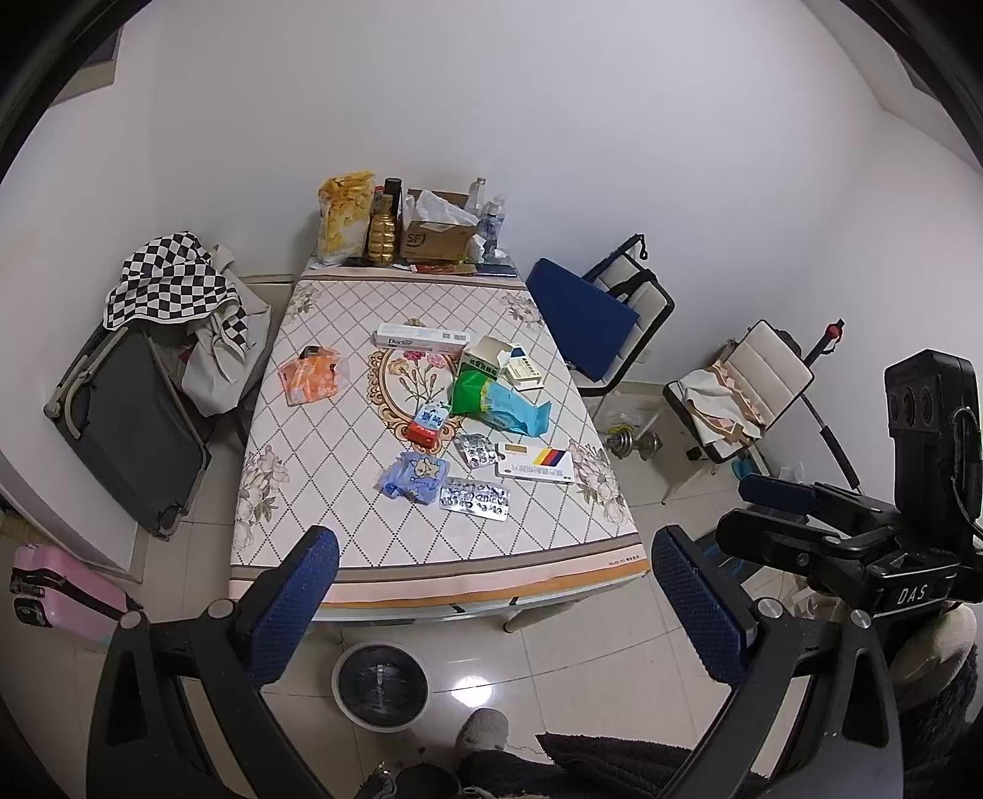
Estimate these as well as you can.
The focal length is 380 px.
**Hauling the blue wrapper near x=412, y=477 over to the dumbbell, which side of the blue wrapper near x=412, y=477 is the trailing side, left or right?**
left

**Splitting the photo down the middle, which half would be safe to throw away if the orange wrapper near x=311, y=378 is needed, left or right?**
right

